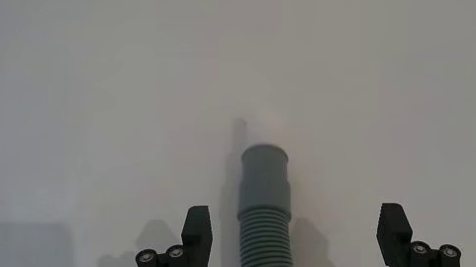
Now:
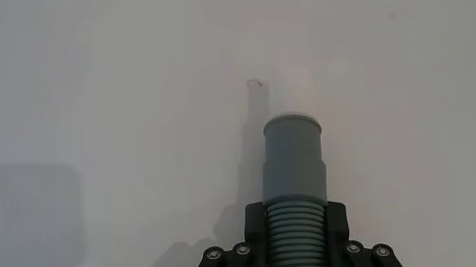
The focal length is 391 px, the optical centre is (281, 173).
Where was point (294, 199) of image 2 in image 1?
[261, 208]
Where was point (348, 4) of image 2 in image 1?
[321, 61]
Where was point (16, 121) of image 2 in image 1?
[46, 148]
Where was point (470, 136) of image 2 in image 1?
[420, 168]
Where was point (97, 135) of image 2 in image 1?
[109, 161]
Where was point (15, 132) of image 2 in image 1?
[45, 157]
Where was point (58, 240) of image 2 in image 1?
[73, 242]
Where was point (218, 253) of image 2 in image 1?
moved
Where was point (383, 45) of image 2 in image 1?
[348, 94]
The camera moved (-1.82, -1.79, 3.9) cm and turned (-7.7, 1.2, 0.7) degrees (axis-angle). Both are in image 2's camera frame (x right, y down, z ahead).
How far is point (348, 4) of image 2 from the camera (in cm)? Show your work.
Match in image 1: (321, 61)
Lens distortion: small
Corrected for the turn = (321, 61) rotated by (7.7, -1.2, -0.7) degrees = (313, 1)
Disparity in x = 313 - 348 = -35 px
Pixels from centre = 313 - 281 = 32 px
Depth = (focal length * move right - pixels from centre * move ahead) / disparity = (391 * (-1.82) - 32 * 3.9) / (-35) = (-711.62 - 124.8) / (-35) = -836.42 / (-35) = 23.9 cm
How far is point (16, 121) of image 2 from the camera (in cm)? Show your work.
Match in image 1: (46, 148)
Lens distortion: small
Corrected for the turn = (46, 148) rotated by (7.7, -1.2, -0.7) degrees = (30, 97)
Disparity in y = 97 - 121 = -24 px
Pixels from centre = 97 - 173 = -76 px
Depth = (focal length * move down - pixels from centre * move ahead) / disparity = (391 * (-1.79) - (-76) * 3.9) / (-24) = (-699.89 - (-296.4)) / (-24) = -403.49 / (-24) = 16.8 cm
